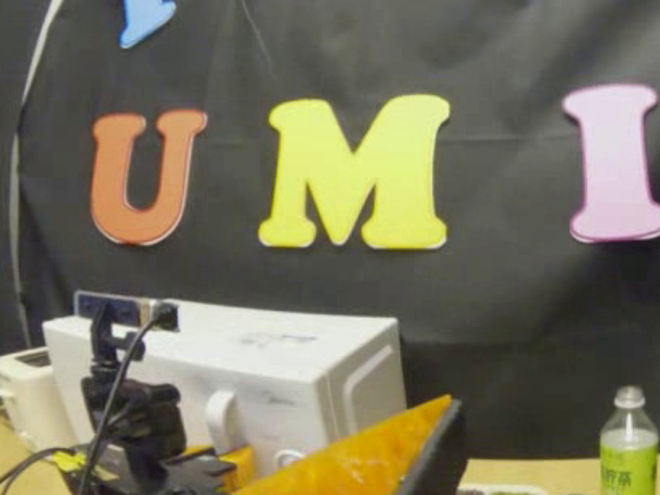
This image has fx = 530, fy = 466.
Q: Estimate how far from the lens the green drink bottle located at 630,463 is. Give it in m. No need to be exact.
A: 0.41
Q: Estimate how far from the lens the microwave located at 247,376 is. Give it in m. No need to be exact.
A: 0.50
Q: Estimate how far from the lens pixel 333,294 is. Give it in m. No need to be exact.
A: 0.86
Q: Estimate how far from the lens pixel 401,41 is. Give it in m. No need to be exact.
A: 0.82
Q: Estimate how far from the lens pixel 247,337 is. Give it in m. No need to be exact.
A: 0.61
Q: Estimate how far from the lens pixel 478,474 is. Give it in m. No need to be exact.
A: 0.67
